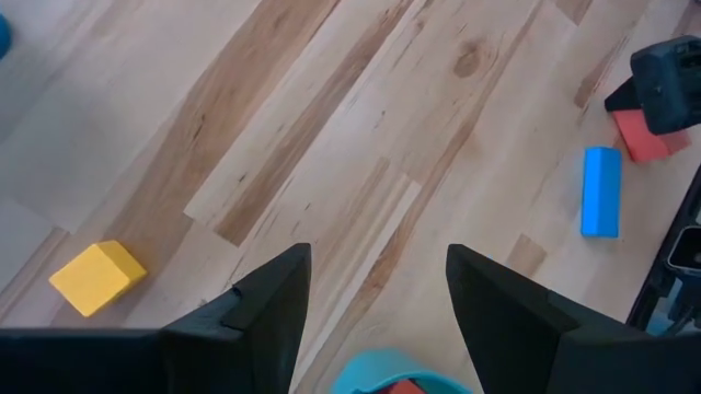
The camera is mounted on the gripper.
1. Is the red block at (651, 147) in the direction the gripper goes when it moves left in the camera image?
No.
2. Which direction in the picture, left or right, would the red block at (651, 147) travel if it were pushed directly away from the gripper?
Right.
